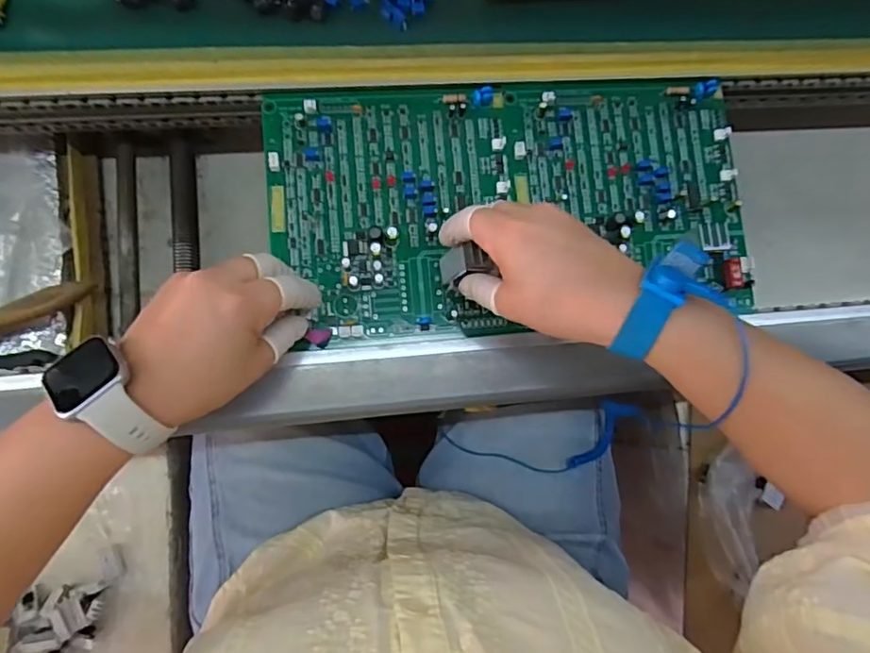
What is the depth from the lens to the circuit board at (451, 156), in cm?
41.2
